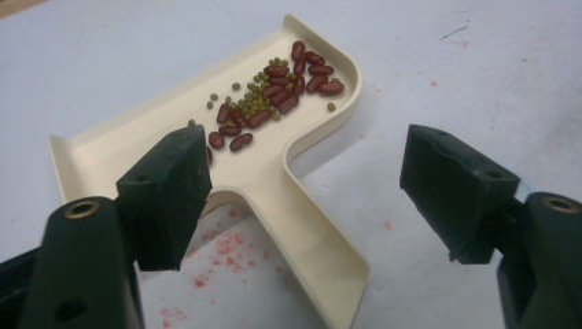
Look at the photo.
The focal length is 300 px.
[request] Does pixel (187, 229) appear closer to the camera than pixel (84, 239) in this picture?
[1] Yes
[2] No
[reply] 2
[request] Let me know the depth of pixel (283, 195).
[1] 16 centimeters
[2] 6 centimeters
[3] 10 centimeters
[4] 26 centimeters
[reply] 1
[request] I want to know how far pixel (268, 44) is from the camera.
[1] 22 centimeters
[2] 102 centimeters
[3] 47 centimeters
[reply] 1
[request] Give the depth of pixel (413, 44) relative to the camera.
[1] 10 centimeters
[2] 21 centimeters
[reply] 2
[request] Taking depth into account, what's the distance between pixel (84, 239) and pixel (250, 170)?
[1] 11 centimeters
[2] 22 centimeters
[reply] 1
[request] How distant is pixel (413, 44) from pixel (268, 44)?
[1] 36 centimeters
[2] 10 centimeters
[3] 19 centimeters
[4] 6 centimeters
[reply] 2
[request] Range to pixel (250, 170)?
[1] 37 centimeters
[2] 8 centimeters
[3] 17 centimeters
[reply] 3
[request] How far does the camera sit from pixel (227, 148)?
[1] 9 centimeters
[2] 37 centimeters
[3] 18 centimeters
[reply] 3
